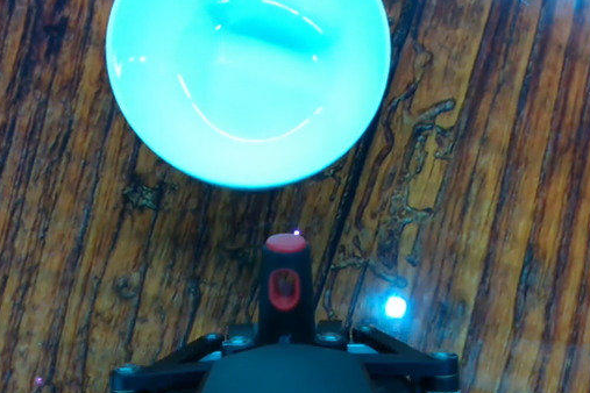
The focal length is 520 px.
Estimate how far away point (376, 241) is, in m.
0.36
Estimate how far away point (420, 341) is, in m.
0.36
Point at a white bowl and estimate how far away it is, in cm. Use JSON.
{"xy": [250, 58], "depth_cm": 35.1}
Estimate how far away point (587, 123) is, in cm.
37.3
